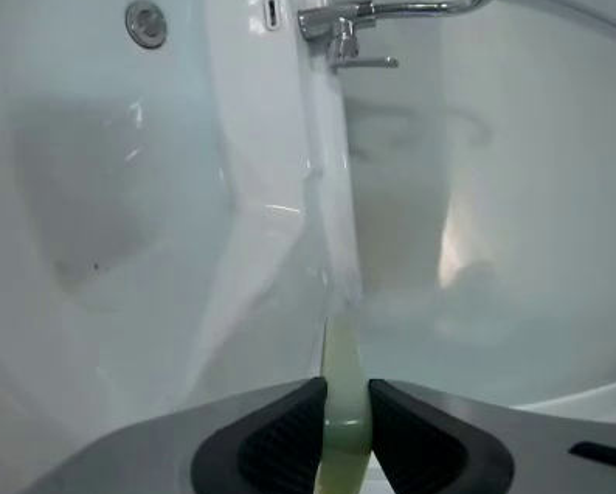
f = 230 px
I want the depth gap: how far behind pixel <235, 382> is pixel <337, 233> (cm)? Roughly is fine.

29

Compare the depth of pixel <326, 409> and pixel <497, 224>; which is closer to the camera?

pixel <326, 409>

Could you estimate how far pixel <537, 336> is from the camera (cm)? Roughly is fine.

54

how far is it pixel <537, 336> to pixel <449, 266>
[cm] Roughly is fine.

49

